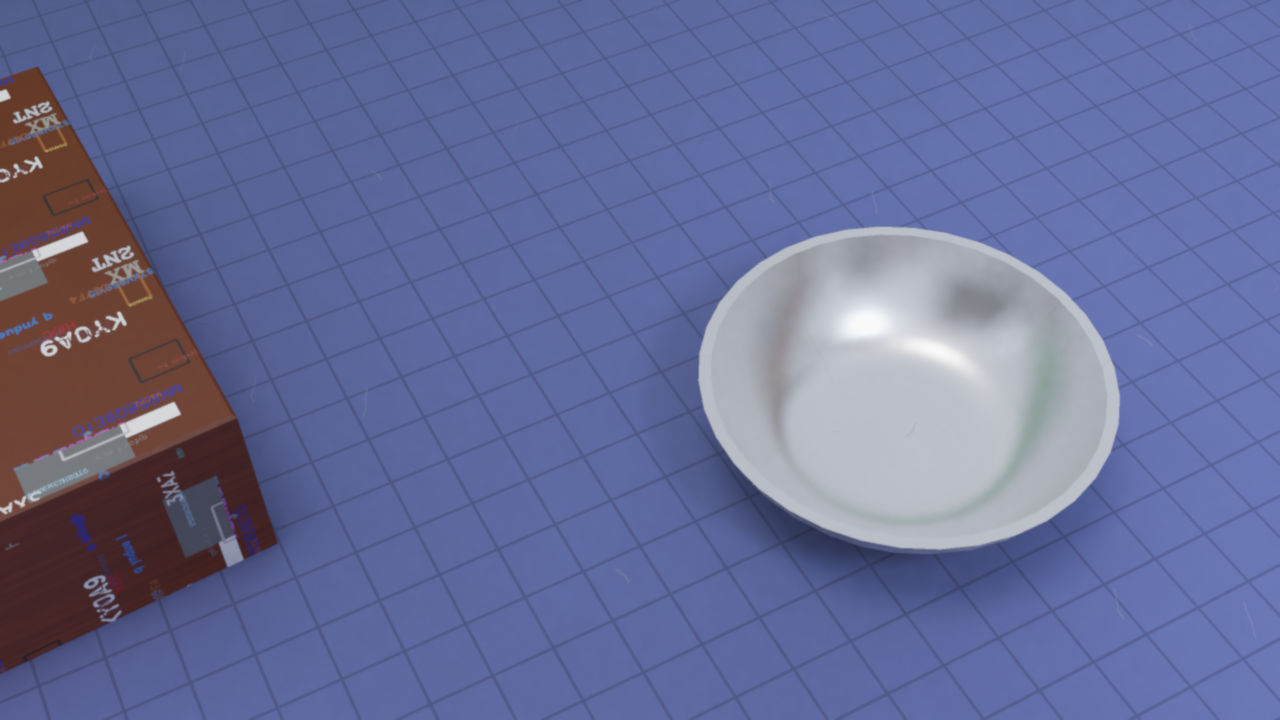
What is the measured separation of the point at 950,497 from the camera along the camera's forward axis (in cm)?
40.2

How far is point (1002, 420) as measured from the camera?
417 millimetres

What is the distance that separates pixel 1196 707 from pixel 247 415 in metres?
0.252

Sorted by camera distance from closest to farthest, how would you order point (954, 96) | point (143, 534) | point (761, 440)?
point (143, 534) < point (761, 440) < point (954, 96)

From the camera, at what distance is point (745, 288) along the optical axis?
1.364ft

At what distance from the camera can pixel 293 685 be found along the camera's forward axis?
0.372 metres

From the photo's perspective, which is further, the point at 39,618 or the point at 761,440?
the point at 761,440

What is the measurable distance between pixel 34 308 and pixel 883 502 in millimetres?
215

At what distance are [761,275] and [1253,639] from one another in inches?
5.96

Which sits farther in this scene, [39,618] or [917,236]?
[917,236]

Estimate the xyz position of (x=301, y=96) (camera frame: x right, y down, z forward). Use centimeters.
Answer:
(-11.0, -8.5, 51.1)

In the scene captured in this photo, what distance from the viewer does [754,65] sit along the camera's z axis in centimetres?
52.0

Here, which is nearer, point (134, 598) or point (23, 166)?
point (134, 598)

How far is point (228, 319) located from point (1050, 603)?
9.34 inches

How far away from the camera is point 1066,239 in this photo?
0.467m

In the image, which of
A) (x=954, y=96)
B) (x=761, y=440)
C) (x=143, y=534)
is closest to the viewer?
(x=143, y=534)

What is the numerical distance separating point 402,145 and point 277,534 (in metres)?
0.148

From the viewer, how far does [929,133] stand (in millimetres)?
497

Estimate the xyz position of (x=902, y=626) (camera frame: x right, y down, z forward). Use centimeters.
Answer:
(6.4, 6.5, 38.2)

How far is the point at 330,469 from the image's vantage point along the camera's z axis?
413 millimetres

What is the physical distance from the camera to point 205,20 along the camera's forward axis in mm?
537

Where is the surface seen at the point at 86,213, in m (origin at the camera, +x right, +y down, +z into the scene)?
(-0.141, -0.037, 0.400)
